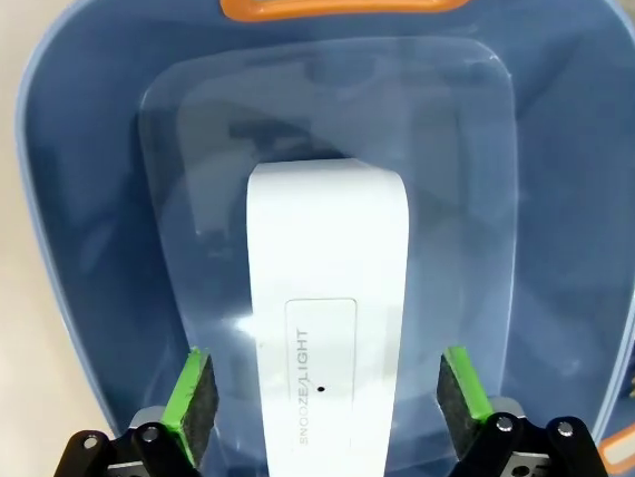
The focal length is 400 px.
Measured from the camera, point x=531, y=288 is 19.7 cm away.
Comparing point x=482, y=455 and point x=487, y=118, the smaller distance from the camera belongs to point x=482, y=455.
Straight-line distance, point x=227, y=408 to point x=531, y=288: 18.6 cm.
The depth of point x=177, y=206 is 18.3 cm.
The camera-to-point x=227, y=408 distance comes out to 22.0 cm.
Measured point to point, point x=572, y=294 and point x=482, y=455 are 11.8 cm apart.
